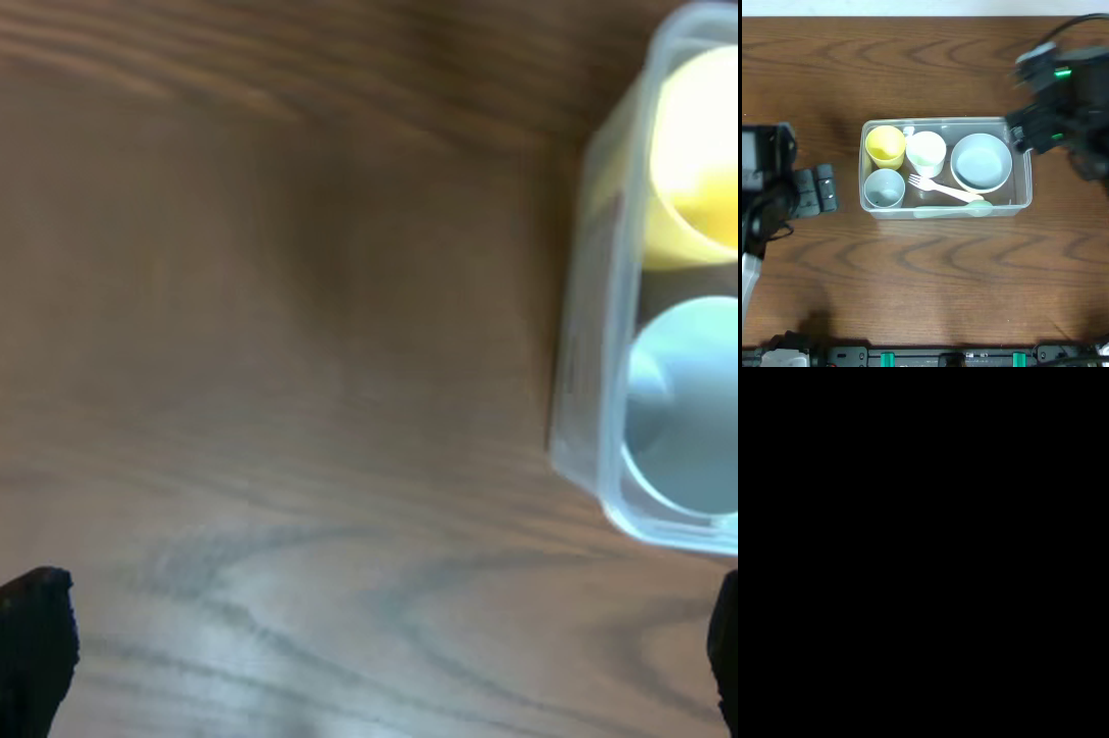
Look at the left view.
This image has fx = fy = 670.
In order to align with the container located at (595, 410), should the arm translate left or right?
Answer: right
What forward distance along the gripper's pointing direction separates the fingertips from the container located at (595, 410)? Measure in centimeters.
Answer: 12.9 centimeters
